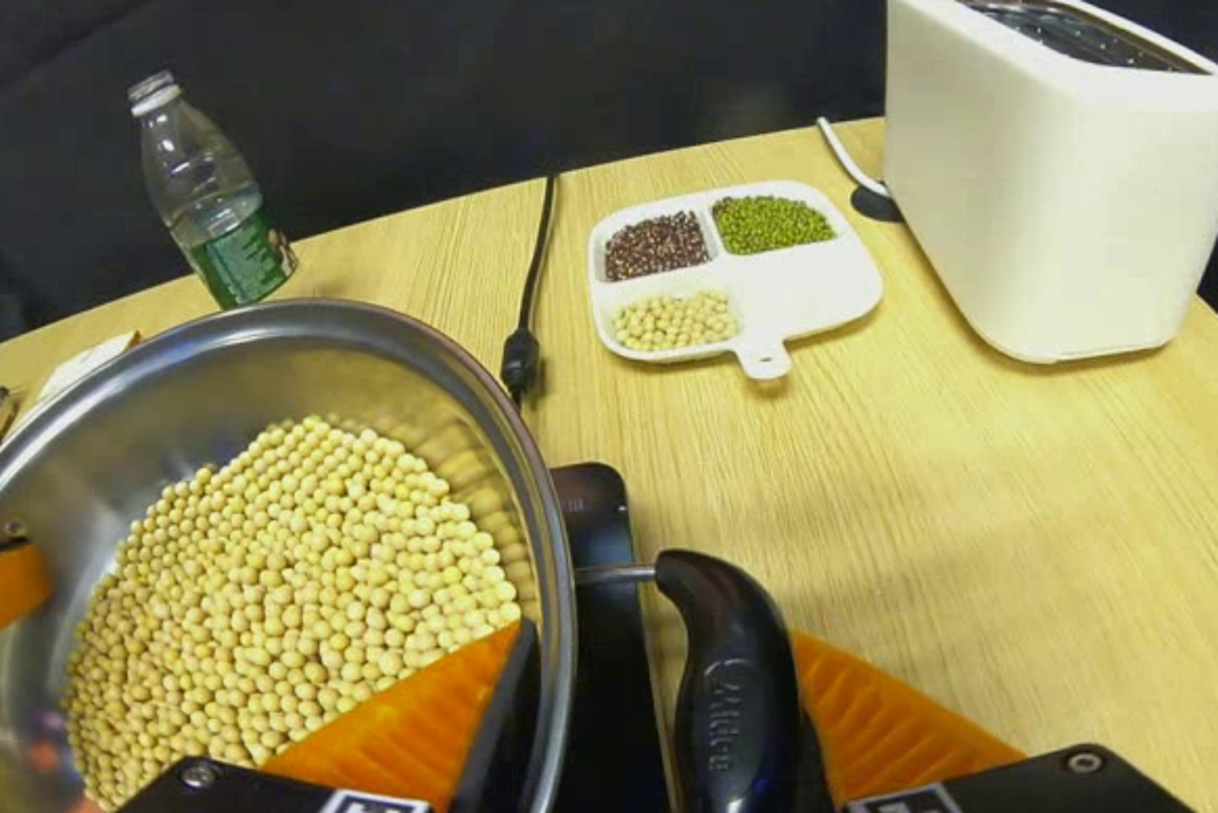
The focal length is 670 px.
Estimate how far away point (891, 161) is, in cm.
39.7
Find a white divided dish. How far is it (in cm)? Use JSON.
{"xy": [807, 289], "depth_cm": 36.3}
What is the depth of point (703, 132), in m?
0.582
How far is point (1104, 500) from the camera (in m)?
0.233
